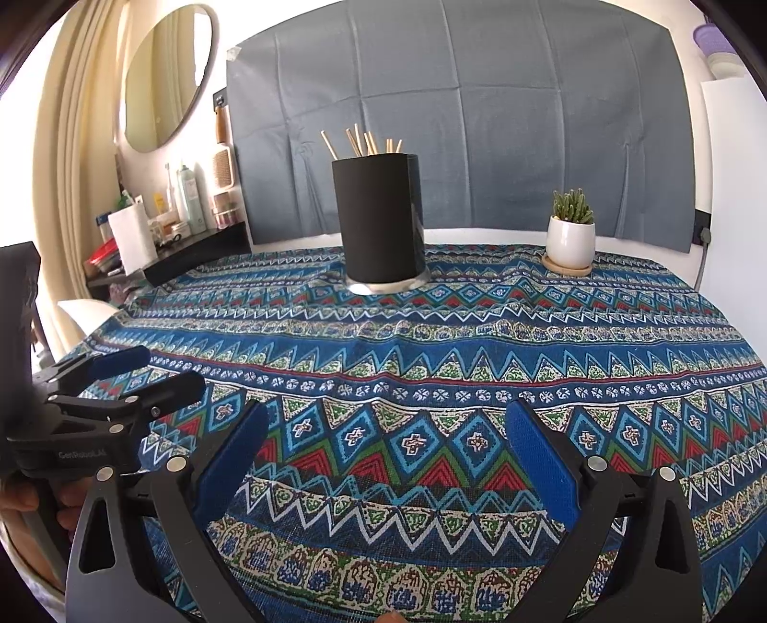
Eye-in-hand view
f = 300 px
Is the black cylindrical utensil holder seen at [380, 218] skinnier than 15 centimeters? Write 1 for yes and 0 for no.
1
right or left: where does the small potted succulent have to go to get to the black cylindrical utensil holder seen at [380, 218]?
Left
